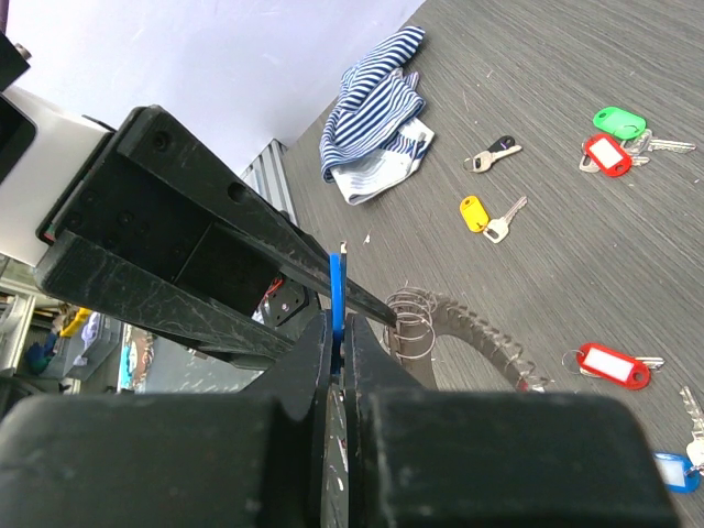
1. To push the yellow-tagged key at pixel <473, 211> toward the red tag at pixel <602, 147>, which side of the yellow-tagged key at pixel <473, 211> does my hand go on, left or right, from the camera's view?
Left
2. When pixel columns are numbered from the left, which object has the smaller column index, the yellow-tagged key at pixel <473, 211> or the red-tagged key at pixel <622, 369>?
The yellow-tagged key
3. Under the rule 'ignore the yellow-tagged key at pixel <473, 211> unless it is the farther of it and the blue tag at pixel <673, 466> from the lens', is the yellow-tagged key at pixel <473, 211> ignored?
No
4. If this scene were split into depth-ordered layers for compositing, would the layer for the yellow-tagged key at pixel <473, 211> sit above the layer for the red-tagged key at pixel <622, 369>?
No
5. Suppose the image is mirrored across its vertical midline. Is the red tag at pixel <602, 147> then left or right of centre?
Left
